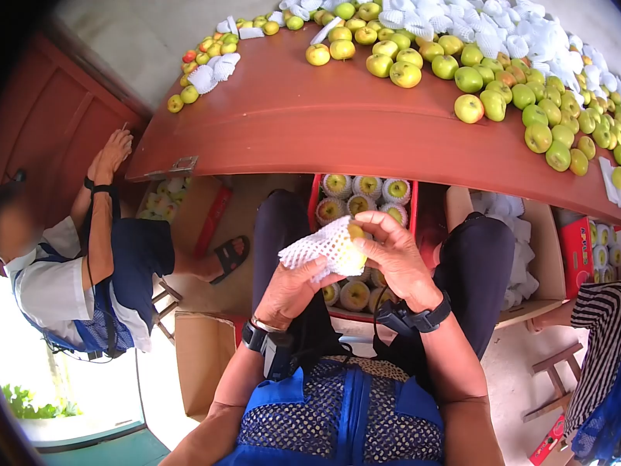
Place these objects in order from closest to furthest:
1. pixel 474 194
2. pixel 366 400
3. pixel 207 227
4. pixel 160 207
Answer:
pixel 366 400
pixel 474 194
pixel 160 207
pixel 207 227

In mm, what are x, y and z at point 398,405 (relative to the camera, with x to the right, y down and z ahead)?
(92, 193, 201)

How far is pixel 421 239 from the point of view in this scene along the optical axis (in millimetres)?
692

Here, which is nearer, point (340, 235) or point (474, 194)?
point (340, 235)

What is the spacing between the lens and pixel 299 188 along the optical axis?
880mm

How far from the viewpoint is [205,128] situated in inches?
22.76

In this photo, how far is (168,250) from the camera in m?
0.627

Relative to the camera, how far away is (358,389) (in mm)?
218

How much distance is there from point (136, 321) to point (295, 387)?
0.634 meters

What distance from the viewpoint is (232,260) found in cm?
89.1

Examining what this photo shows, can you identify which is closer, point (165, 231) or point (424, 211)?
point (165, 231)

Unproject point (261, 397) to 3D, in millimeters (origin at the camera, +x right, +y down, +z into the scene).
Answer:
(-67, 202, 242)

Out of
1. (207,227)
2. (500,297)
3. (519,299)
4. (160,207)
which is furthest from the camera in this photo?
(207,227)

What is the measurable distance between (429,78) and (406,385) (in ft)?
2.034

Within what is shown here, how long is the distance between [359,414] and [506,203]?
2.398 ft

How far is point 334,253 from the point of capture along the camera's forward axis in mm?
291

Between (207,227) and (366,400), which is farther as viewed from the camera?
(207,227)

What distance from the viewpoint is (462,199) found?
1.678 ft

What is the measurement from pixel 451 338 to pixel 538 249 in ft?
1.739

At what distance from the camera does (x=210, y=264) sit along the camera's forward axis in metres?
0.859

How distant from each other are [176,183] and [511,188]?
0.988m

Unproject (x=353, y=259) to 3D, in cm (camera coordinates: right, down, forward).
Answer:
(5.5, 3.4, 29.9)

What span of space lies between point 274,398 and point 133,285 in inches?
23.00
